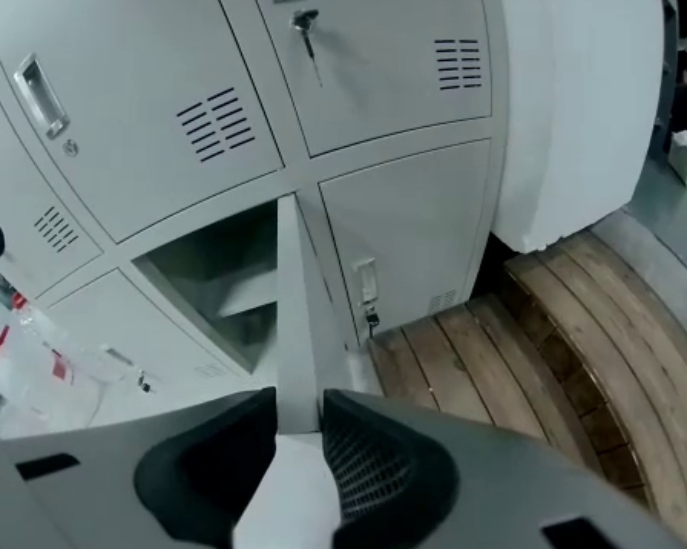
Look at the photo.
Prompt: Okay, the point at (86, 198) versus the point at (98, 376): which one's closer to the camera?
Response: The point at (86, 198).

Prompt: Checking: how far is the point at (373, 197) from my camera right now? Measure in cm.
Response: 32.5 cm.

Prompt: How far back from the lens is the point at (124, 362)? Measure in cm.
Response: 41.1 cm.

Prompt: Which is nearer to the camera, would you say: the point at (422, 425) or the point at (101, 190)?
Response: The point at (422, 425).

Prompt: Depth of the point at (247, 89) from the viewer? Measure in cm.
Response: 19.2 cm.

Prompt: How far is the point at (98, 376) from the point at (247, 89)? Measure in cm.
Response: 123.5 cm.

